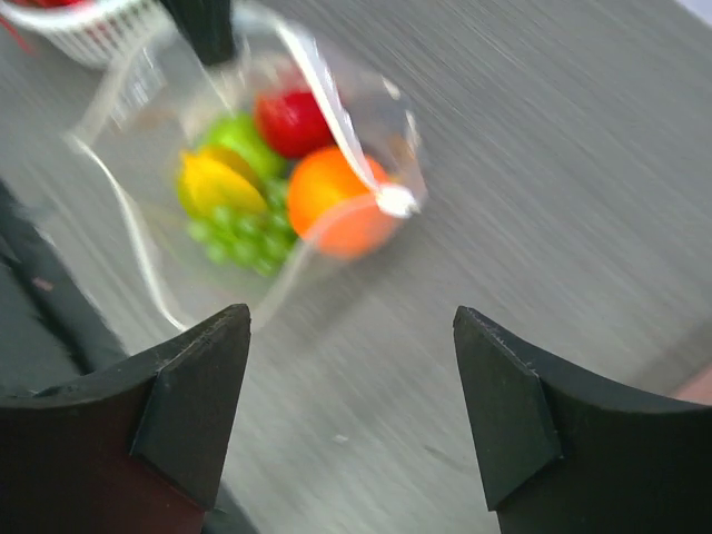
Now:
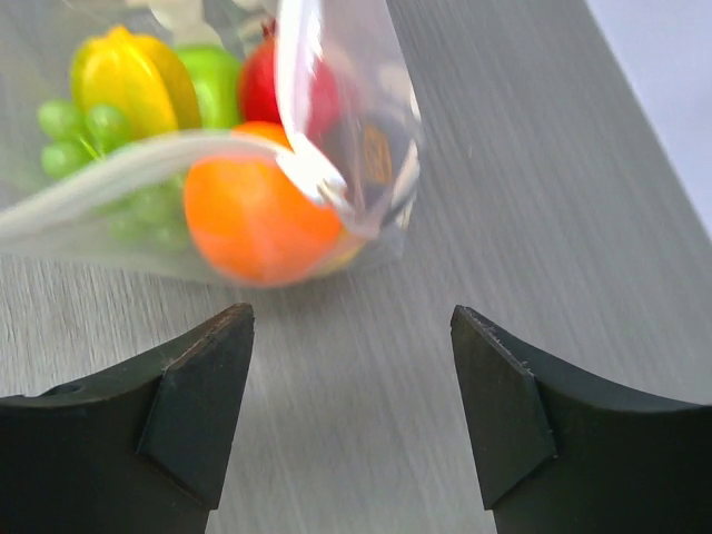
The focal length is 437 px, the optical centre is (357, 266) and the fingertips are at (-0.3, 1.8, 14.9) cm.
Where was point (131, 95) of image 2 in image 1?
[221, 190]
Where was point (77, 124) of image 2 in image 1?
[211, 226]
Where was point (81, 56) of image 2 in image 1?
[183, 191]
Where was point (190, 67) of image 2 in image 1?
[231, 147]
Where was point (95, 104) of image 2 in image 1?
[210, 209]
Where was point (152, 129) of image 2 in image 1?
[247, 202]
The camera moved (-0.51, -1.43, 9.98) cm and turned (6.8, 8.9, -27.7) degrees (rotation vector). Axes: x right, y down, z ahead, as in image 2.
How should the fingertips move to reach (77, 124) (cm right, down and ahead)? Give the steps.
Match in image 1: (211, 226)
Lens distortion: small
With the camera's turn undone = (211, 226) rotated by (-6.8, -8.9, 27.7) degrees = (162, 192)
Disparity in x = 162 − 77 = 85 px
Pixels from centre = 162 − 357 = -195 px
Depth = (focal length × move right − pixels from centre × move ahead) / disparity = (437 × (-0.51) − (-195) × 9.98) / 85 = (-222.87 − (-1946.1)) / 85 = 1723.23 / 85 = 20.3 cm
Right of the camera ≈ -13.2 cm
Down from the camera ≈ -6.7 cm
From the fingertips = (right, down, depth) − fingertips = (-13.2, -6.7, 20.3) − (-0.3, 1.8, 14.9) = (-12.9, -8.5, 5.4) cm
Would the fingertips close on that exact spot? no
